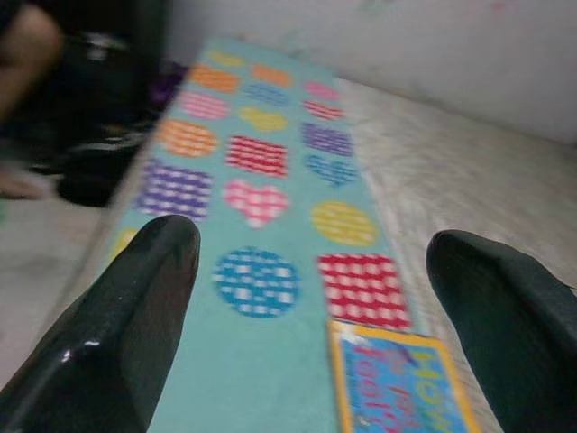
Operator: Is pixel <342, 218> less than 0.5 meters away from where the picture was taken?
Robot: No.
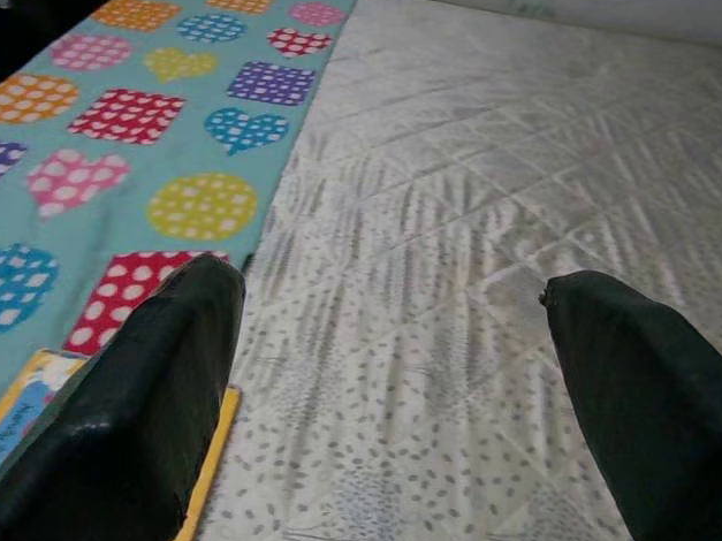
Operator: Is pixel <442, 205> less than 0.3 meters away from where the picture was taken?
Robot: No.
